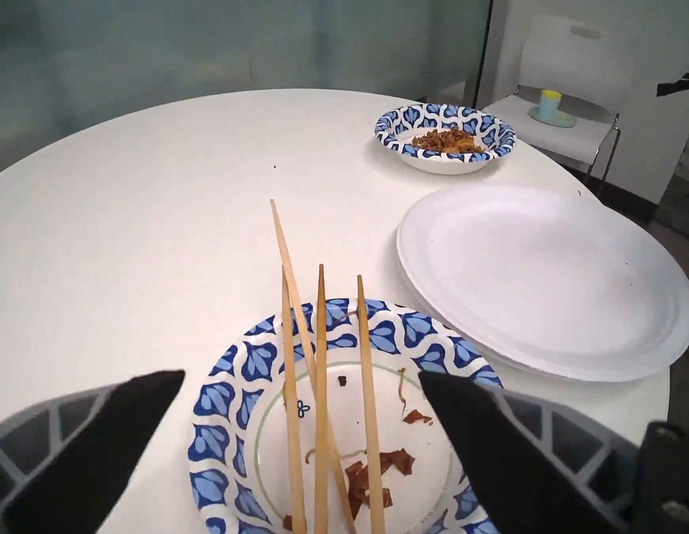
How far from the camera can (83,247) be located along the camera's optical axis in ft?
1.244

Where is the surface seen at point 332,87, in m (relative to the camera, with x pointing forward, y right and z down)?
(1.179, -0.030, -0.558)

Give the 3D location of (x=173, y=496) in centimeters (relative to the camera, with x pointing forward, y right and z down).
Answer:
(20.7, -10.0, 13.8)

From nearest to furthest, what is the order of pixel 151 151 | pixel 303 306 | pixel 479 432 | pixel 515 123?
1. pixel 479 432
2. pixel 303 306
3. pixel 151 151
4. pixel 515 123

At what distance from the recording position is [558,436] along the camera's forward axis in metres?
0.072

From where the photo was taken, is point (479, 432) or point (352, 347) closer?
point (479, 432)

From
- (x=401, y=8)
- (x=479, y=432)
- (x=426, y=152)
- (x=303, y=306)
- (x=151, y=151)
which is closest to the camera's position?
(x=479, y=432)

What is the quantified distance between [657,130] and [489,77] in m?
0.774

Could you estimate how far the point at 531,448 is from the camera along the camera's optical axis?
0.229 feet

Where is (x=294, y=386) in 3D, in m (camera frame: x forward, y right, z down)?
(0.217, -0.027, 0.069)

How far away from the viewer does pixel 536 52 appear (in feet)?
4.971

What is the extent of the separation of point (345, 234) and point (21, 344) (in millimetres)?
321

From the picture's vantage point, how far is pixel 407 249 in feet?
1.120

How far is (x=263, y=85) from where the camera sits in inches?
39.05

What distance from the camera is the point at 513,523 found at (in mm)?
73

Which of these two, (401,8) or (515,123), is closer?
(401,8)

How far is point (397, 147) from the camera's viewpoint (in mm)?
473

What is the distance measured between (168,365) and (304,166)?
330mm

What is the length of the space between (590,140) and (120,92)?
147.2 cm

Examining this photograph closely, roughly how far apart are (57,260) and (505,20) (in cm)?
196.7

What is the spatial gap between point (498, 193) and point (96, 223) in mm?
460

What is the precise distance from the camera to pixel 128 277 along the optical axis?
0.348m

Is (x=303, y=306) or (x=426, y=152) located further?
(x=426, y=152)
